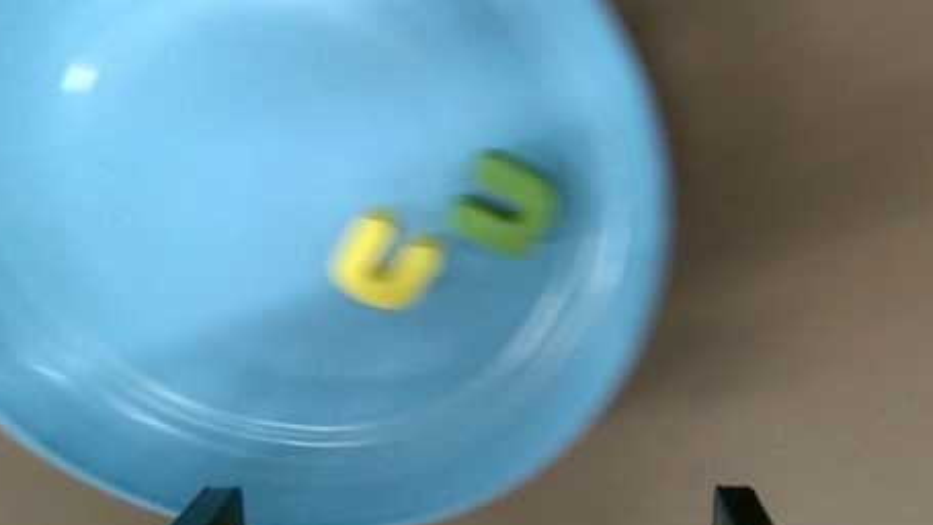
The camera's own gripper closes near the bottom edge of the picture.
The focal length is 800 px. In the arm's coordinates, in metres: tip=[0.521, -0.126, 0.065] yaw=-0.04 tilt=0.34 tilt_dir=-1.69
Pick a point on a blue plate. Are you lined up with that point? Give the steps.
Blue plate: pixel (199, 19)
Where the gripper would land: (499, 336)
Error right in the image ~ -0.070 m
Error up in the image ~ 0.088 m
Image right, in the arm's axes = (cos(yaw), sin(yaw)) = (cos(-0.04), sin(-0.04)) = (0.999, -0.040)
Image up, in the arm's axes = (-sin(yaw), cos(yaw)) = (0.040, 0.999)
Move = error right * image right + error up * image up = -0.070 * (0.999, -0.040) + 0.088 * (0.040, 0.999) = (-0.066, 0.091) m
Target = tip + move = (0.521, -0.126) + (-0.066, 0.091) = (0.455, -0.035) m
Length of the move = sqrt((-0.066)**2 + 0.091**2) = 0.112 m
Lined up (within 0.02 m)? 0.112 >= 0.02, so no
